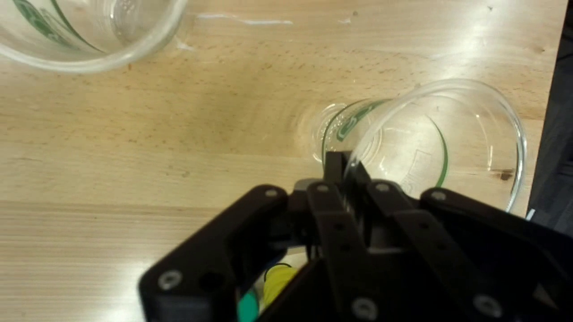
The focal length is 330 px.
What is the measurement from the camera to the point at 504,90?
0.263m

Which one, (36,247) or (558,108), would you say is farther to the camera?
(558,108)

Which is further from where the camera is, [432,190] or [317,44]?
[317,44]

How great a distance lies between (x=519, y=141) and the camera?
260mm

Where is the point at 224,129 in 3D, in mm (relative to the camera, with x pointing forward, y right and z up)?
(249, -48, 25)

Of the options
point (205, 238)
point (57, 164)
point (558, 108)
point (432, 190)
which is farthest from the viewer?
point (558, 108)

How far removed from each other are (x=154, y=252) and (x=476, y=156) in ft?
0.860

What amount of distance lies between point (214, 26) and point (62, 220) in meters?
0.184

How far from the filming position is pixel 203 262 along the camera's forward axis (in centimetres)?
8.8

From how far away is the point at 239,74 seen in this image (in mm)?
245

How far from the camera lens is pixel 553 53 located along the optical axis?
264mm

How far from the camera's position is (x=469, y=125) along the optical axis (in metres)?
0.256

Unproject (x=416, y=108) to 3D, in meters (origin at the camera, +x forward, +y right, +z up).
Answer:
(0.252, 0.099, 0.042)

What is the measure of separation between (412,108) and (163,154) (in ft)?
0.632

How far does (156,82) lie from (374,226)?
195 millimetres

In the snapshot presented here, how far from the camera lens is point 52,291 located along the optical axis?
0.253m

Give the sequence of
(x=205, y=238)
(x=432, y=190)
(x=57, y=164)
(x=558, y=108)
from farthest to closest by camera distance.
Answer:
(x=558, y=108) → (x=57, y=164) → (x=432, y=190) → (x=205, y=238)

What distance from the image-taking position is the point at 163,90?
0.242 metres

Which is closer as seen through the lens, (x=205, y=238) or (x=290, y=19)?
(x=205, y=238)

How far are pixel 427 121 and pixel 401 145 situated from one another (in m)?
0.027

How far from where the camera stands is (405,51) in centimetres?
25.3

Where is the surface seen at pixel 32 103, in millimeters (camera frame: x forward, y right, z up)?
(236, -183, 42)
